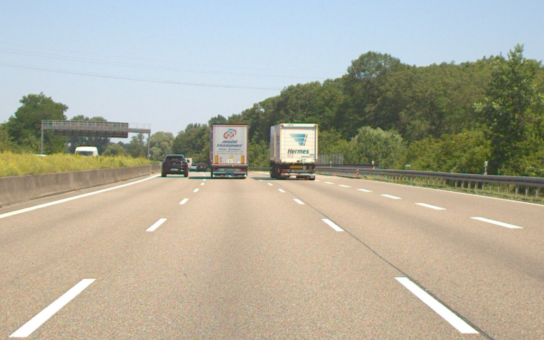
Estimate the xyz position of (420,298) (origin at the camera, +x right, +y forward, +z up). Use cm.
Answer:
(155, 1637, -134)

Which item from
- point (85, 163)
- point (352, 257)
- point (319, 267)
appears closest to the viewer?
point (319, 267)

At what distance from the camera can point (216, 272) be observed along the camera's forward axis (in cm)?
1984

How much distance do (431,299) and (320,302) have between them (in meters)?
1.19

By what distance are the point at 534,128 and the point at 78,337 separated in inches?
2538

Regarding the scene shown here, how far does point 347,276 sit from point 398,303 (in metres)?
3.53

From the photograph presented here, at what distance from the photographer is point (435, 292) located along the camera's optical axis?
1715 centimetres

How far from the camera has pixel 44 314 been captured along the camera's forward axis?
48.2 ft

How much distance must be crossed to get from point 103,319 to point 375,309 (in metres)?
2.77

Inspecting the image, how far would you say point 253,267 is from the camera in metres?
20.6

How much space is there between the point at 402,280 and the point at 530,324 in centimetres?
484

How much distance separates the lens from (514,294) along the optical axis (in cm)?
1720

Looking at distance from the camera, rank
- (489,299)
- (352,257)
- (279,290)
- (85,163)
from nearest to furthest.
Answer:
(489,299) < (279,290) < (352,257) < (85,163)

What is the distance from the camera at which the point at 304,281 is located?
60.5ft

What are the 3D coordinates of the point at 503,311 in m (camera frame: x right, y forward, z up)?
(2.23, 15.15, -1.36)

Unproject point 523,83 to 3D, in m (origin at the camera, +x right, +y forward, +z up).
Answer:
(12.21, 76.22, 4.21)

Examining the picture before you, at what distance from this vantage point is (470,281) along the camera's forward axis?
18.5 meters

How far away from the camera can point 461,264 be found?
21.5m

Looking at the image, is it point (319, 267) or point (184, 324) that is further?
point (319, 267)

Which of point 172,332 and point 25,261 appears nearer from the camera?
point 172,332

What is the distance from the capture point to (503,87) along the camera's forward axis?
254ft

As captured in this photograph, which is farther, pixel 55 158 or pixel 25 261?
pixel 55 158

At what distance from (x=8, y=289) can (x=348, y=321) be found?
15.0ft
